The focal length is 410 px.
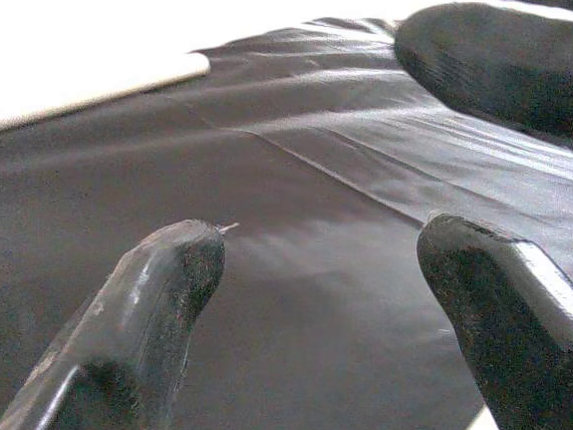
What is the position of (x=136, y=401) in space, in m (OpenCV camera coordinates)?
(-0.022, 0.028, 0.060)

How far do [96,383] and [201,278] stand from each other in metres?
0.034

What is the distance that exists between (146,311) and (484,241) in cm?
6.0

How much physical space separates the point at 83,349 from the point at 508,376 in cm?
6.8

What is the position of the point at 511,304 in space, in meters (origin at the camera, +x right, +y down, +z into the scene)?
(0.037, 0.015, 0.067)

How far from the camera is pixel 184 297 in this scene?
0.255 feet

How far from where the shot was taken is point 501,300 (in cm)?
6.9

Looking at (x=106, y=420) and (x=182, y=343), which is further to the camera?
(x=182, y=343)

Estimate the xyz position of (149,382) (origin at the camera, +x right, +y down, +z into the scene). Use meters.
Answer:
(-0.021, 0.026, 0.063)

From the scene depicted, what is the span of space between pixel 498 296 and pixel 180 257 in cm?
5.8

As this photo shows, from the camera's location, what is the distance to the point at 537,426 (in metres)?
0.063

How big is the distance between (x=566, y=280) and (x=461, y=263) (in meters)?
0.019

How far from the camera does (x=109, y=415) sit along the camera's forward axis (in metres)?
0.057

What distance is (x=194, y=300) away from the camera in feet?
0.279

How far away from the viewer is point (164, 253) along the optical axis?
7.5 centimetres

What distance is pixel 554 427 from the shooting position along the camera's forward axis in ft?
0.197

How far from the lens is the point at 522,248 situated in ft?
0.229

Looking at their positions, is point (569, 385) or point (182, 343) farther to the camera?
point (182, 343)

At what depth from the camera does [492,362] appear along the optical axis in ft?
0.239
